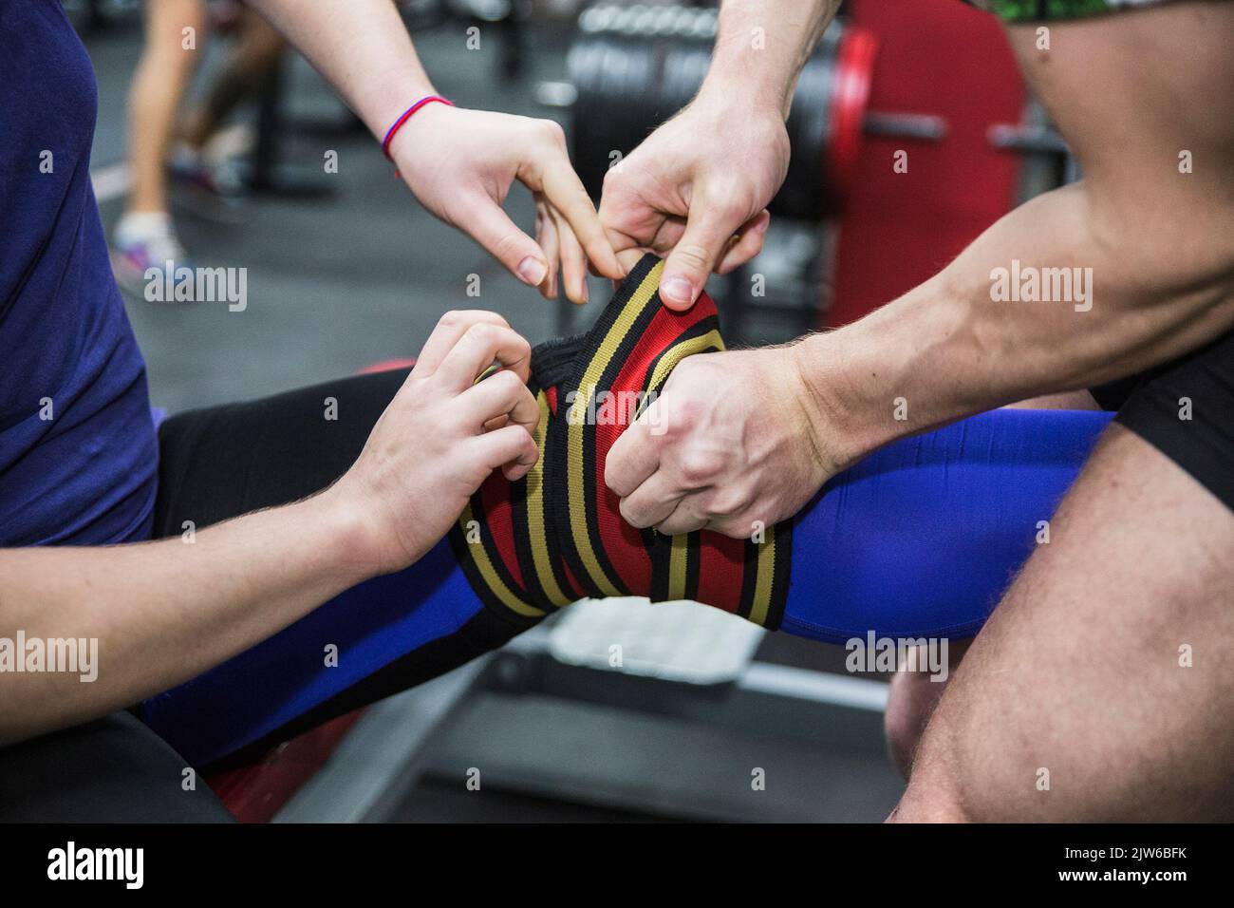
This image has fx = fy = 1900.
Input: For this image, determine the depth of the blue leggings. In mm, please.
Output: 984 millimeters.
